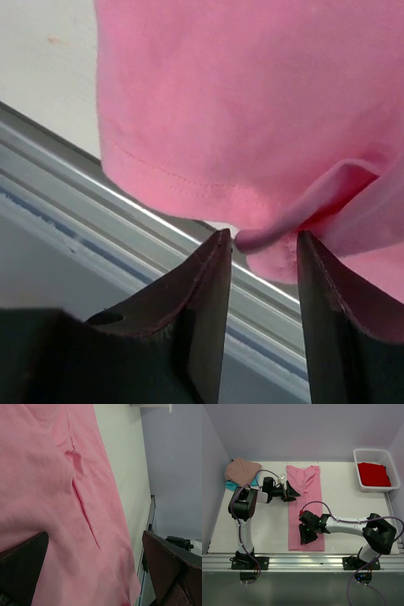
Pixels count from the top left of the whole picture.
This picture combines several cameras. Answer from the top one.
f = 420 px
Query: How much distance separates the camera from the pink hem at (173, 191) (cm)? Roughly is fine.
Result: The pink hem at (173, 191) sits about 18 centimetres away.
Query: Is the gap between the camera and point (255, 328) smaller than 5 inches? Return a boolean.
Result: False
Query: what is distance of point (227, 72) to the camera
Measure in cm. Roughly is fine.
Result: Close to 14 centimetres.
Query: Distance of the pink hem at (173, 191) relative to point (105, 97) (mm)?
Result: Roughly 46 millimetres.
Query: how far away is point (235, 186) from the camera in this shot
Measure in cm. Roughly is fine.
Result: 17 centimetres or so.
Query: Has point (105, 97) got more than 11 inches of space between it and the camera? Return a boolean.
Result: False
